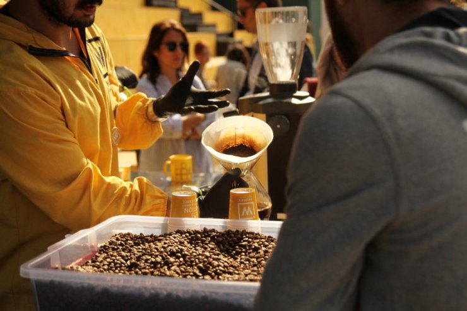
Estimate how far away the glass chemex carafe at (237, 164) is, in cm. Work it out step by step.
Edge pixels: (226, 117), (226, 218)
Real size ~ 30.9 cm
Size in pixels = 218 - 117 = 101 px
Focal length ~ 540 px
Distance from the camera = focal length * real size / size in pixels = 540 * 30.9 / 101 = 165.2 cm
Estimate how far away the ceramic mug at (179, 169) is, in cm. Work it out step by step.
Edge pixels: (178, 154), (178, 184)
Real size ~ 14.6 cm
Size in pixels = 184 - 154 = 30 px
Distance from the camera = focal length * real size / size in pixels = 540 * 14.6 / 30 = 262.8 cm
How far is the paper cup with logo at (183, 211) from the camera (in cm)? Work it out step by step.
Edge pixels: (183, 190), (183, 230)
Real size ~ 10.6 cm
Size in pixels = 230 - 190 = 40 px
Distance from the camera = focal length * real size / size in pixels = 540 * 10.6 / 40 = 143.1 cm
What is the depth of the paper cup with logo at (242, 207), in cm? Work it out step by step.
Edge pixels: (246, 187), (246, 231)
Real size ~ 11.4 cm
Size in pixels = 231 - 187 = 44 px
Distance from the camera = focal length * real size / size in pixels = 540 * 11.4 / 44 = 139.9 cm
